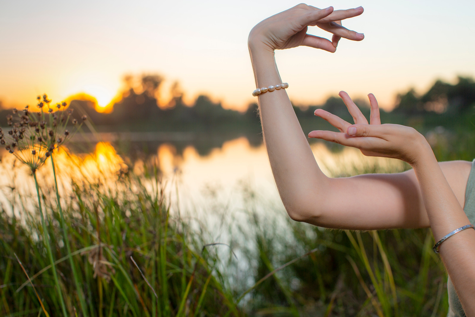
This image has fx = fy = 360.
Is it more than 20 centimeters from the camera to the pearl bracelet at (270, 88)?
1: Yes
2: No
1
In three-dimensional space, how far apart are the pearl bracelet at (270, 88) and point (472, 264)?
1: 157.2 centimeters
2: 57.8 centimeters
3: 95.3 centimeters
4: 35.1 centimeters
4
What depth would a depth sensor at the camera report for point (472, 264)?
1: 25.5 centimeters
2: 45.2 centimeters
2
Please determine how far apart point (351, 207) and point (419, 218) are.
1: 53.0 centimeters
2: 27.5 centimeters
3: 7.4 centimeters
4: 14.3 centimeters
4
